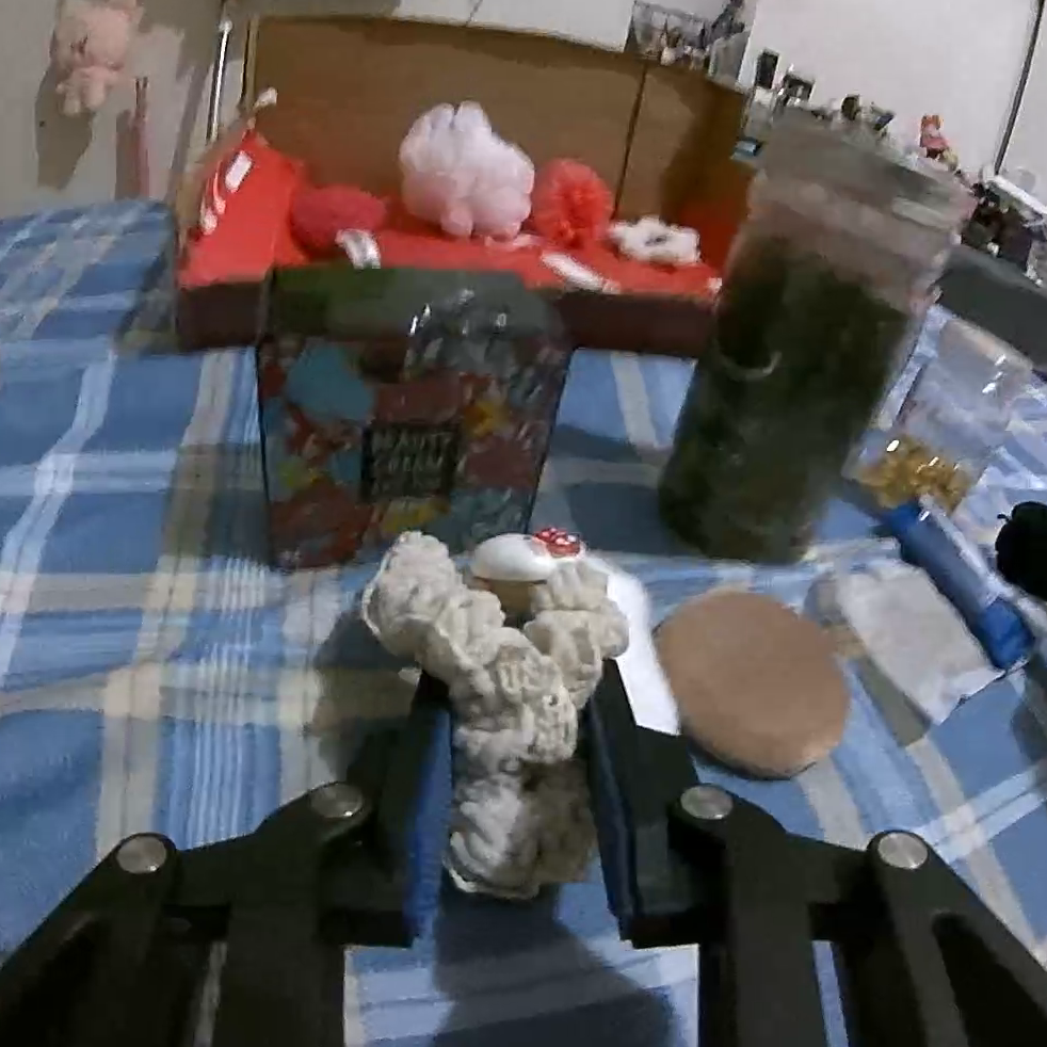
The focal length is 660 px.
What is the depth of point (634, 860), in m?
0.071
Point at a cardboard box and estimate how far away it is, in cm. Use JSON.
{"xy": [452, 83], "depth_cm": 38.5}
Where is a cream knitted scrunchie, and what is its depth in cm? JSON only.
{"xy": [505, 679], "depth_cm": 10.0}
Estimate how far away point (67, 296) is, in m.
0.257
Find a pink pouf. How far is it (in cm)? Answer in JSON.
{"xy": [463, 170], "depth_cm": 34.3}
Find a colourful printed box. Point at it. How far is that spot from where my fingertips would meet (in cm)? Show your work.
Where the fingertips would meet: pixel (517, 684), depth ≈ 13.1 cm
Colourful printed box: pixel (408, 435), depth ≈ 14.4 cm
Forward = object depth − fingertip depth = 14.4 − 13.1 = 1.3 cm
Right of the fingertips ≈ -2.4 cm
Down from the fingertips ≈ -5.2 cm
Total distance = √(forward² + right² + down²) = √(1.3² + (-2.4)² + (-5.2)²) = 5.9 cm
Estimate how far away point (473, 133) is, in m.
0.340
